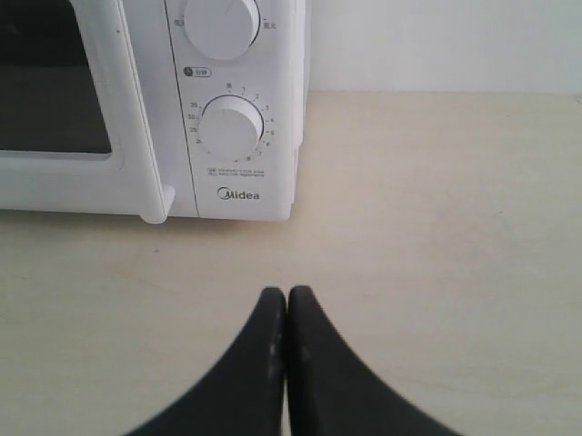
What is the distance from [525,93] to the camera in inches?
25.27

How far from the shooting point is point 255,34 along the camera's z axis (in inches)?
11.23

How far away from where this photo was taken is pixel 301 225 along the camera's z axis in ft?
1.35

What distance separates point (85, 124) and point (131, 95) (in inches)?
3.04

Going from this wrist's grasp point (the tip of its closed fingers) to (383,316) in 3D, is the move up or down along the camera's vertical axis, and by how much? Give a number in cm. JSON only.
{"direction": "down", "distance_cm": 5.4}

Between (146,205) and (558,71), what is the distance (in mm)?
578

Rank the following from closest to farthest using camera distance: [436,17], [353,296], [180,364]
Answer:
[180,364] < [353,296] < [436,17]

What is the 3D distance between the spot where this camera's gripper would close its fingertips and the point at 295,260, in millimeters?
256

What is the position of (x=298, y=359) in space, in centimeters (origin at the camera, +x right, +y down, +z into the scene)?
(0.2, 3.1, 8.7)

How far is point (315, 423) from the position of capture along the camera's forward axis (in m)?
0.06

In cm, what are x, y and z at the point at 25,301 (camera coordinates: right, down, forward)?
(-20.1, 7.8, 34.4)

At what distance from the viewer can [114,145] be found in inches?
13.32

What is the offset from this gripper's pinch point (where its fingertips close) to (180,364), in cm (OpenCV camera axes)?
(-7.1, 7.8, 17.7)

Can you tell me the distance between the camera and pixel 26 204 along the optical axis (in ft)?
1.29

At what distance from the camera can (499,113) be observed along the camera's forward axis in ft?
1.95

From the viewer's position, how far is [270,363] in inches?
3.17

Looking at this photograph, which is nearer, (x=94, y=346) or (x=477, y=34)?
(x=94, y=346)

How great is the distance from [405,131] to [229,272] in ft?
1.02

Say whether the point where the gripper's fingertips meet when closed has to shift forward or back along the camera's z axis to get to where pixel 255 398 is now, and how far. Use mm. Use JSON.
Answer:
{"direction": "back", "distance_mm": 52}

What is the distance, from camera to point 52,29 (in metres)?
0.31

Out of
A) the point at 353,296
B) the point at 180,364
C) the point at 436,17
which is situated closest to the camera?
the point at 180,364

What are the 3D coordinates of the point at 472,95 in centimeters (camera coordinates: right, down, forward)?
(26.2, -14.7, 64.5)

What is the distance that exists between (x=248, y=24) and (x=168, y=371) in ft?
0.74

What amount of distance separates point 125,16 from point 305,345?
9.81 inches

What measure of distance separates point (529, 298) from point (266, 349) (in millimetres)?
318

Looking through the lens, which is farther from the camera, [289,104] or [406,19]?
[406,19]

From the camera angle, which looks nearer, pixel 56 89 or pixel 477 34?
pixel 56 89
